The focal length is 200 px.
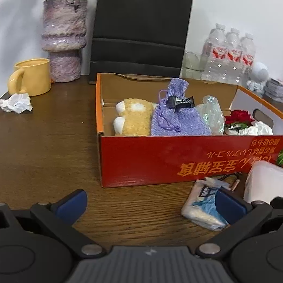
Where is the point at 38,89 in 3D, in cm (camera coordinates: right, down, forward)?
(-24.9, -12.5, 42.9)

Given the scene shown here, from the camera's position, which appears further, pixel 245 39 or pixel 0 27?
pixel 245 39

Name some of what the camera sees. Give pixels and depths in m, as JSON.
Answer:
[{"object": "yellow mug", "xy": [31, 79], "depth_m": 0.405}, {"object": "purple knit pouch", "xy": [176, 120], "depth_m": 0.275}, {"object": "translucent white case", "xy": [270, 183], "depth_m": 0.192}, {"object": "black paper bag", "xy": [141, 25], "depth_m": 0.468}, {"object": "blue-white tissue pack", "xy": [203, 208], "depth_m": 0.193}, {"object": "red cardboard box", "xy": [152, 159], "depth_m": 0.208}]

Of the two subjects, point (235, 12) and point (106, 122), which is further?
point (235, 12)

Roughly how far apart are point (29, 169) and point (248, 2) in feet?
2.681

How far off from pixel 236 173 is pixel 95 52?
0.442 metres

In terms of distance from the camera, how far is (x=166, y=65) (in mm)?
533

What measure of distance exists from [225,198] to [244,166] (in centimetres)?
16.5

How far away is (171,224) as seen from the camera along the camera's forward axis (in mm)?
190

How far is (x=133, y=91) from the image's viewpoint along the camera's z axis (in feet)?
1.305

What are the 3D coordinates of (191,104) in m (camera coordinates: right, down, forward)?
(0.070, -0.052, 0.275)

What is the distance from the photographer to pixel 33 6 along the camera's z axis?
47.2cm

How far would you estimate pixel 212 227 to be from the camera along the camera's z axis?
183 millimetres

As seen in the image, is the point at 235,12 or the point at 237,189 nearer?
the point at 237,189

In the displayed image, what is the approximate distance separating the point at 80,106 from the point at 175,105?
21.7 centimetres

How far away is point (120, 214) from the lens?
0.644 ft

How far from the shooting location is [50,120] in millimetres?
343

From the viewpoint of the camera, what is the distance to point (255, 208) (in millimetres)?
83
